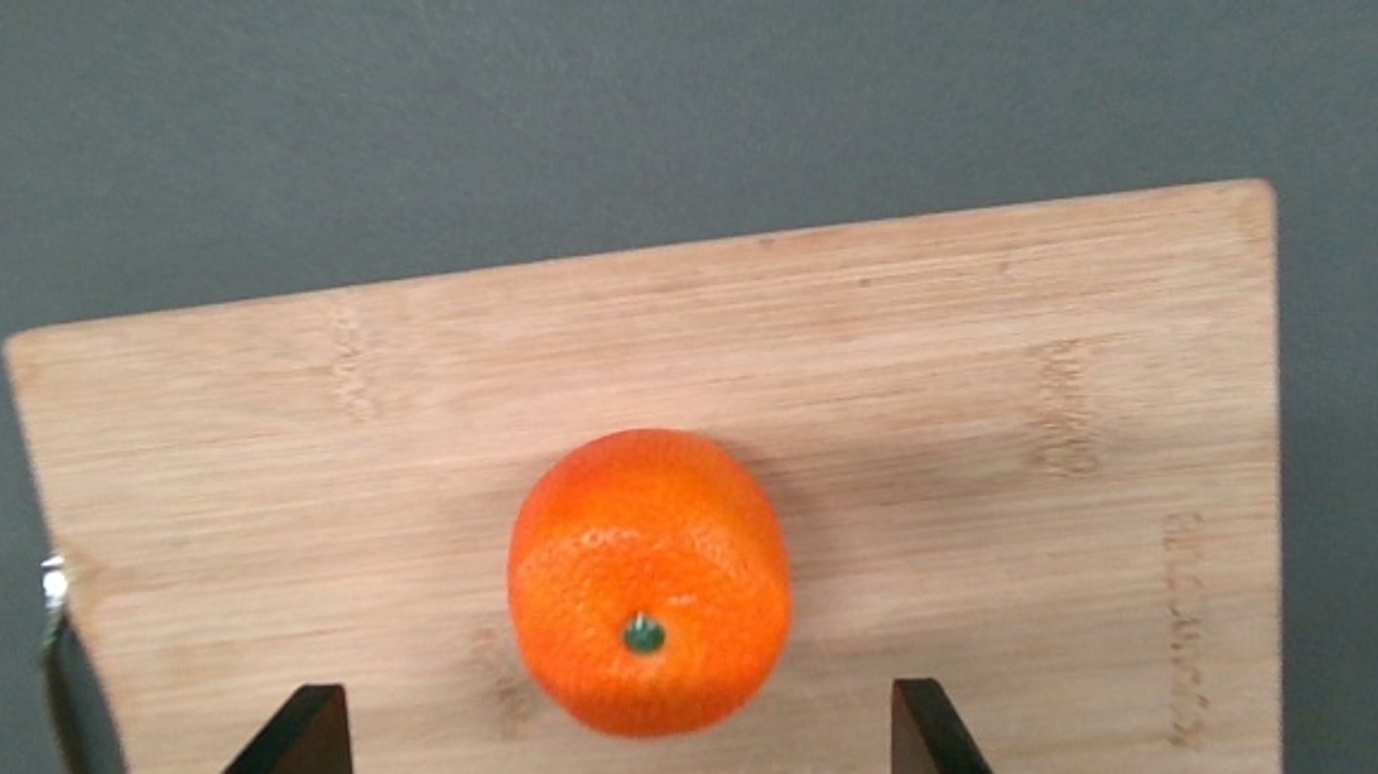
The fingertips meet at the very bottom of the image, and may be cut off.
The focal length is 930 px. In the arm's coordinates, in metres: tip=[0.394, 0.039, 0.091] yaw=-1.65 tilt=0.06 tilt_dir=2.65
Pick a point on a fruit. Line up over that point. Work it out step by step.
Fruit: pixel (645, 571)
Going straight down, the gripper lands at: (638, 662)
Error right in the image ≈ 0.001 m
Error up in the image ≈ 0.020 m
Image right, in the arm's axes = (cos(yaw), sin(yaw)) = (cos(-1.65), sin(-1.65)) = (-0.079, -0.997)
Image up, in the arm's axes = (-sin(yaw), cos(yaw)) = (0.997, -0.079)
Move = error right · image right + error up · image up = 0.001 · (-0.079, -0.997) + 0.020 · (0.997, -0.079) = (0.020, -0.003) m
New position = tip + move = (0.394, 0.039) + (0.020, -0.003) = (0.414, 0.036) m
Distance to move = √(0.020² + (-0.003)²) = 0.02022 m
Lined up to begin with (within 0.02 m)? 0.02022 ≥ 0.02, so no
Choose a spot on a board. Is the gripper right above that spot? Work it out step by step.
Board: pixel (1002, 415)
Going straight down, the gripper lands at: (638, 662)
Error right in the image ≈ 0.092 m
Error up in the image ≈ 0.042 m
Image right, in the arm's axes = (cos(yaw), sin(yaw)) = (cos(-1.65), sin(-1.65)) = (-0.079, -0.997)
Image up, in the arm's axes = (-sin(yaw), cos(yaw)) = (0.997, -0.079)
Move = error right · image right + error up · image up = 0.092 · (-0.079, -0.997) + 0.042 · (0.997, -0.079) = (0.035, -0.095) m
New position = tip + move = (0.394, 0.039) + (0.035, -0.095) = (0.429, -0.056) m
Distance to move = √(0.035² + (-0.095)²) = 0.101 m
Lined up (within 0.02 m)? 0.101 ≥ 0.02, so no
